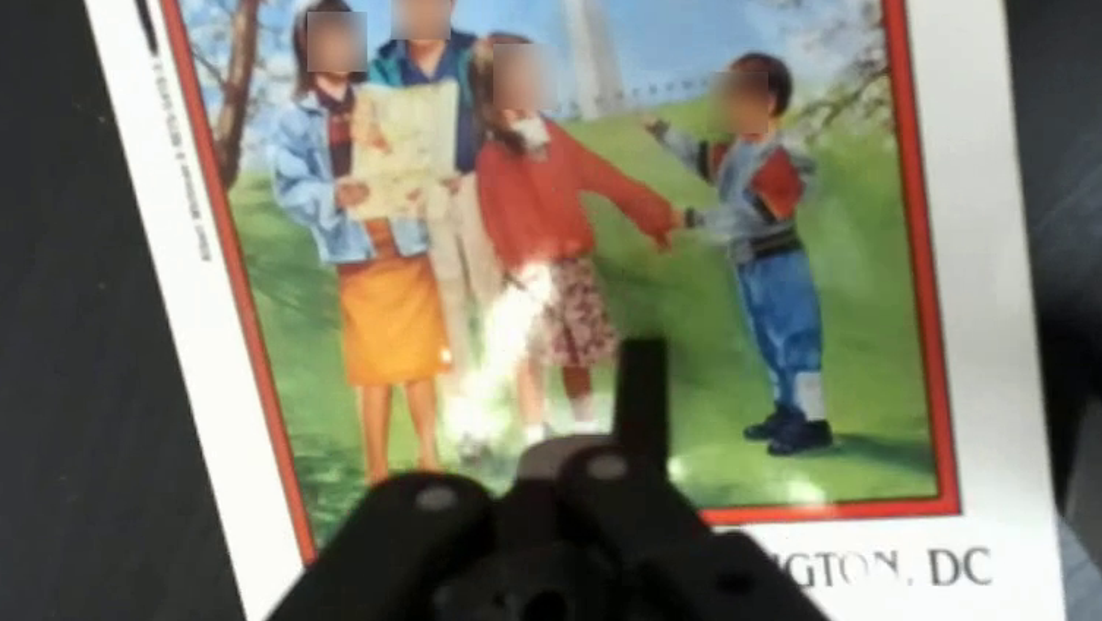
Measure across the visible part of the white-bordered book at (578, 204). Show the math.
Physical size ≈ 14.3 cm
Edge pixels: (141, 204), (1020, 204)
Size in the image = 1020 - 141 = 879 px
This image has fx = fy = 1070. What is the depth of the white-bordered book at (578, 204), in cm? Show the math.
Distance from the camera = focal length · physical size / size in the image = 1070 · 14.3 / 879 = 17.4 cm
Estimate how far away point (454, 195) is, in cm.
17.3
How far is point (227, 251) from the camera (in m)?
0.18
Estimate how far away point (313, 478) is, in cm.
18.8
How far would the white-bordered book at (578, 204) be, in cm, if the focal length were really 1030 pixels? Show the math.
Distance from the camera = focal length · physical size / size in the image = 1030 · 14.3 / 879 = 16.8 cm
